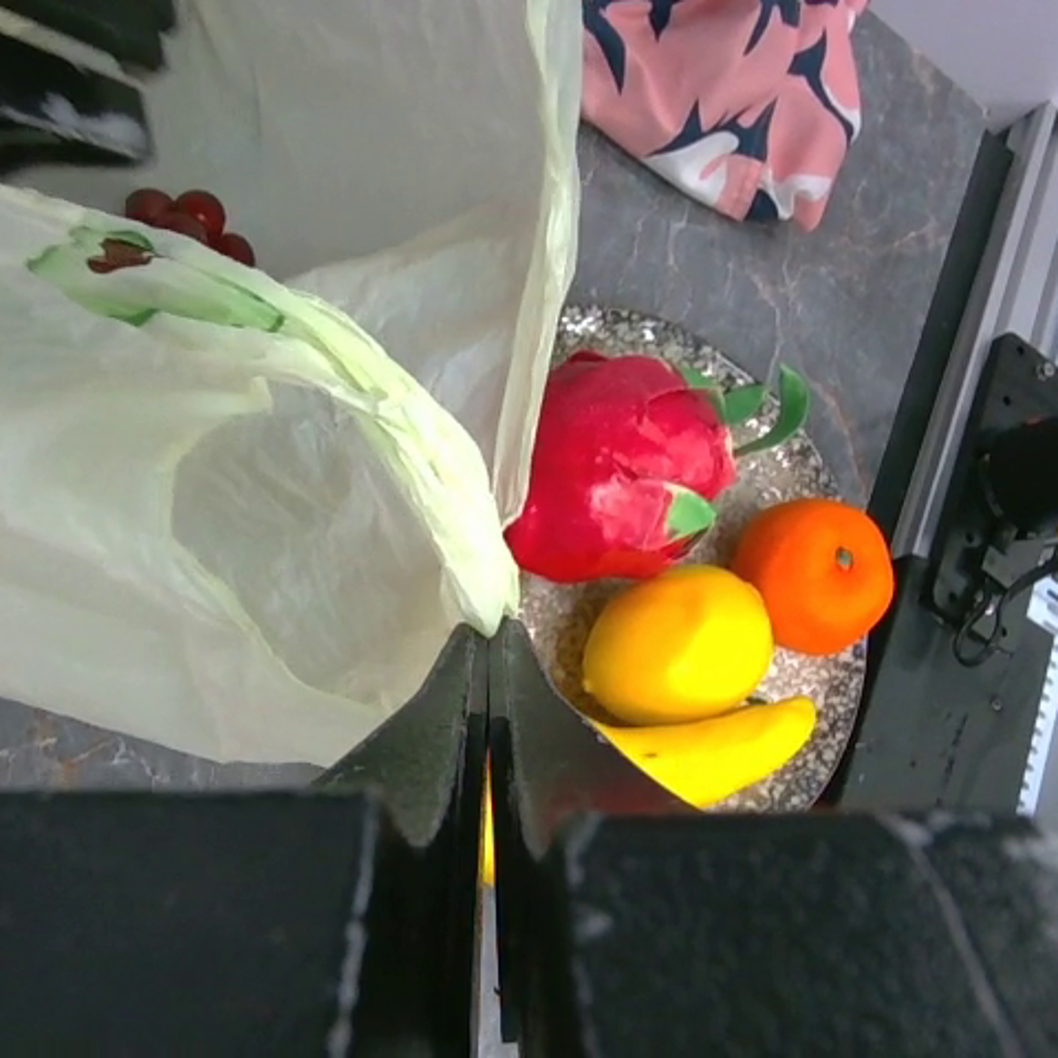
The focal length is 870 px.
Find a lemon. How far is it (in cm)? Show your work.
Position in the image: (679, 644)
Opposite edges: (582, 669), (768, 623)
Apparent size = √((768 - 582)² + (669 - 623)²) = 192 px
Actual size ≈ 8.1 cm
Depth = focal length · actual size / apparent size = 870 · 8.1 / 192 = 36.7 cm
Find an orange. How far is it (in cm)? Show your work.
Position in the image: (818, 560)
Opposite edges: (779, 505), (859, 637)
Apparent size = √((859 - 779)² + (637 - 505)²) = 154 px
Actual size ≈ 6.9 cm
Depth = focal length · actual size / apparent size = 870 · 6.9 / 154 = 39.0 cm
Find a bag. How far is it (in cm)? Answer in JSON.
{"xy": [126, 483], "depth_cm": 18.5}
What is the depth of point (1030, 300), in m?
0.568
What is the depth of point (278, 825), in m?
0.033
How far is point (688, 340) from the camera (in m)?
0.435
